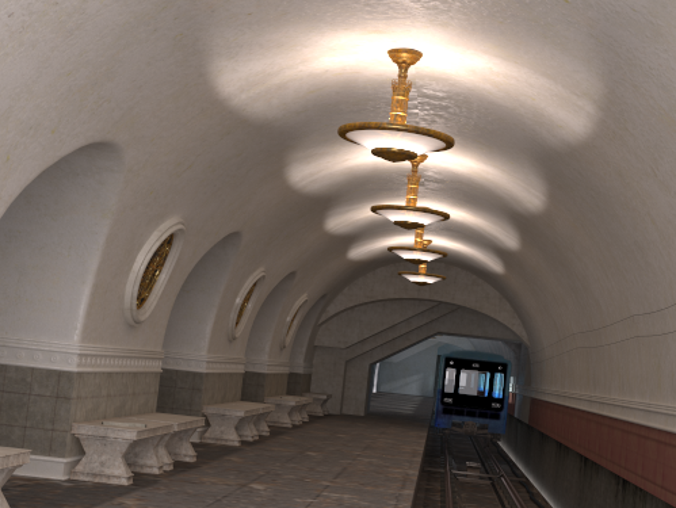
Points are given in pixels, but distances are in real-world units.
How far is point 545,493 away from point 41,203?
16295 millimetres

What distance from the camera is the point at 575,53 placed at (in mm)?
8727

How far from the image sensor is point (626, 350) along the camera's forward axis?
1440cm

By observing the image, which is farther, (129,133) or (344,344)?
(344,344)

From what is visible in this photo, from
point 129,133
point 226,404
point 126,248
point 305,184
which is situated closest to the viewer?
point 129,133

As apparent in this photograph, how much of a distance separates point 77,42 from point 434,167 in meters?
8.64

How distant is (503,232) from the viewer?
19468 millimetres

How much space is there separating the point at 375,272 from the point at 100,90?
69.1 ft

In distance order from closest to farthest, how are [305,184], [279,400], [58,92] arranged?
1. [58,92]
2. [305,184]
3. [279,400]

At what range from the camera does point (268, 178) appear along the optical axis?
47.0 ft

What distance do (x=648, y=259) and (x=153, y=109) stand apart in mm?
5027

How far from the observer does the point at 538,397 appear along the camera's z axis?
88.7 feet

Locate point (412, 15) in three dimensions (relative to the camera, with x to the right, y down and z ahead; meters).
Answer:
(0.58, -1.84, 9.26)

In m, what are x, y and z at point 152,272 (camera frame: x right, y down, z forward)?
(-1.94, 0.20, 12.70)

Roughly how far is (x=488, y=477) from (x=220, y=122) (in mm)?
20181

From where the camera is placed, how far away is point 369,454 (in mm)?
17855

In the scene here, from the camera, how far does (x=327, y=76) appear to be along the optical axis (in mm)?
11053

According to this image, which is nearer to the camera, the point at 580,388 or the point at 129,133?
the point at 129,133

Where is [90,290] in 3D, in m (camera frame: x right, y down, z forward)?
(-2.26, 0.34, 11.05)

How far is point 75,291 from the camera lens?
11044 mm

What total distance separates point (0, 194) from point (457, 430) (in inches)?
1177

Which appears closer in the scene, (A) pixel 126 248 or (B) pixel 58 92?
(B) pixel 58 92

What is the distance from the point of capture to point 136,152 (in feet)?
33.6
